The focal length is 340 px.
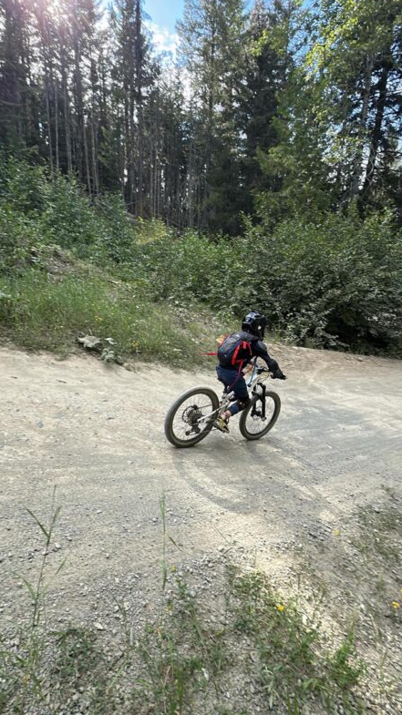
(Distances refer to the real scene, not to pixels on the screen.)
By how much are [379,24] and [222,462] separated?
19.3 metres

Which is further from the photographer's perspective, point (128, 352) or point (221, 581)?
point (128, 352)

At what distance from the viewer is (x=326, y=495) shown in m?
3.68

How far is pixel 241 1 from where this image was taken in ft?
88.9

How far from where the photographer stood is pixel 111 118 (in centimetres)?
3668

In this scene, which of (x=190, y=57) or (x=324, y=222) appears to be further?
(x=190, y=57)

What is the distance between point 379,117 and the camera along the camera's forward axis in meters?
19.2

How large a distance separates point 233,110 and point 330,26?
1794 centimetres

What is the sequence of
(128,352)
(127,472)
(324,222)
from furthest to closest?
1. (324,222)
2. (128,352)
3. (127,472)

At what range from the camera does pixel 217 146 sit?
29.3m

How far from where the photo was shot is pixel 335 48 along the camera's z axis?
13.6m

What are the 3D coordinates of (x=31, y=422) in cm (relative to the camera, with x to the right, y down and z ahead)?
(-187, 71, 376)

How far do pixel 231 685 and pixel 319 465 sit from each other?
2854 millimetres

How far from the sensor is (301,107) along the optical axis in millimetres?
17807

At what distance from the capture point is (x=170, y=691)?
162 cm

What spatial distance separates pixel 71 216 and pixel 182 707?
1472 centimetres

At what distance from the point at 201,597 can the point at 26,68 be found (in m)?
41.8

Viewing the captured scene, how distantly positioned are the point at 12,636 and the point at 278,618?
4.87 ft

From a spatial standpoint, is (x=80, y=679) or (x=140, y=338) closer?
(x=80, y=679)

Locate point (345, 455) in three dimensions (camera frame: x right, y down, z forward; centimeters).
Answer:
(196, 133, 462)

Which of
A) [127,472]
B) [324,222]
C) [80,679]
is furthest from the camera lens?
[324,222]

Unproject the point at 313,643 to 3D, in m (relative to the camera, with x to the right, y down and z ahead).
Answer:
(0.65, 1.65, 1.98)

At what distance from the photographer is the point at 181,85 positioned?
3487 centimetres
